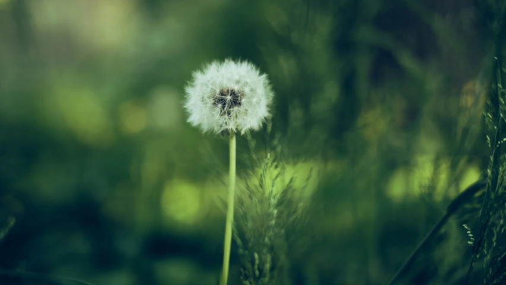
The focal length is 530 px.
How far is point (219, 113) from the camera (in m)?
0.261
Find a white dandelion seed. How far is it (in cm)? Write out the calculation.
Pixel: (228, 97)
Edges: (184, 102), (271, 92)
Size in the image = √((271 - 184)² + (102 - 92)²) = 88 px
Actual size ≈ 4.5 cm
Distance from the camera = focal length · actual size / size in the image = 530 · 4.5 / 88 = 27.1 cm
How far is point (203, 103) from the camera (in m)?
0.278
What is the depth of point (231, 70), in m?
0.279
